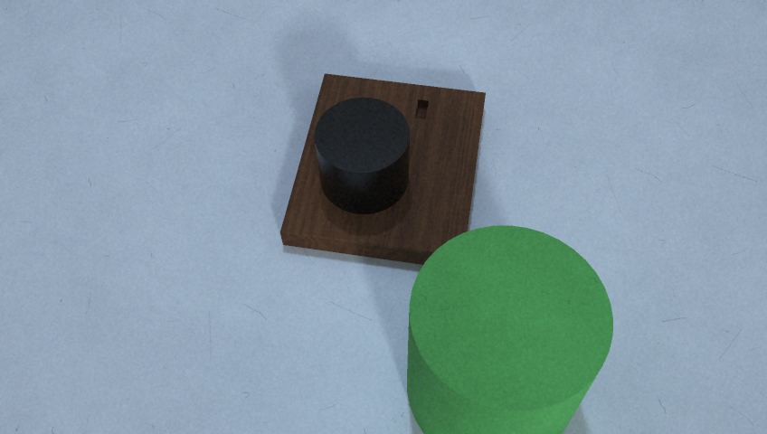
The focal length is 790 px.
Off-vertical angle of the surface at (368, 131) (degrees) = 90
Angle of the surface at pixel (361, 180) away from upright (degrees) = 0
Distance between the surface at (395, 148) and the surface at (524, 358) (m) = 0.09
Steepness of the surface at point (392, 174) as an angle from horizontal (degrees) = 90
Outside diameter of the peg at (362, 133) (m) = 0.03
